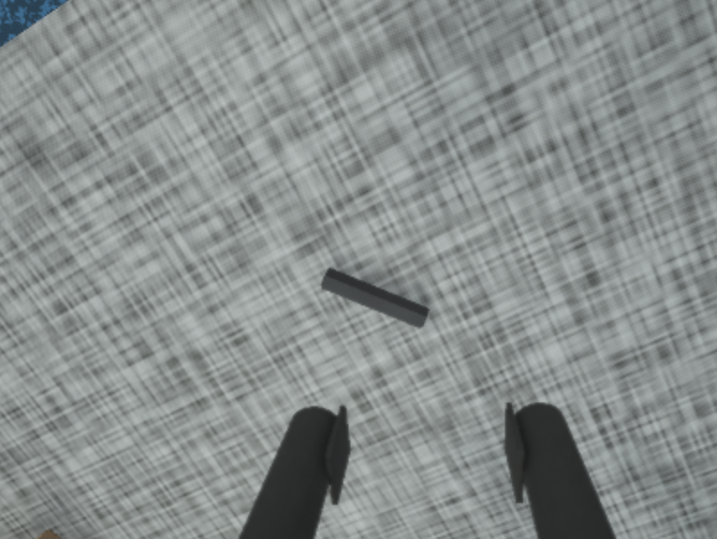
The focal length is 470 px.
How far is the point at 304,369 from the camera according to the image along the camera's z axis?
18.0 cm

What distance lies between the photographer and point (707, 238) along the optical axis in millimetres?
142

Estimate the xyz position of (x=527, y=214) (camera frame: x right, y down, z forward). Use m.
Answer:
(0.057, -0.018, 0.151)

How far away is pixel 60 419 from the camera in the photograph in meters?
0.20

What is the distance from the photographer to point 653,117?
13.6 cm

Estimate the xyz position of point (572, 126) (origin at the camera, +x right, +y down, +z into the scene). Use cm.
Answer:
(6.8, -4.5, 14.1)

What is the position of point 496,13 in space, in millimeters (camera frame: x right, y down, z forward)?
(43, -76, 138)

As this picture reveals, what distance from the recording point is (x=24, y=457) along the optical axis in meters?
0.21

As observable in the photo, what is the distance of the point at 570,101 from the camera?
0.14 metres

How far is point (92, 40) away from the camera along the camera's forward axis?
0.16 metres

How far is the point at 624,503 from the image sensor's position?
0.565 feet

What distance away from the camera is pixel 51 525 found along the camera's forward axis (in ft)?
0.73
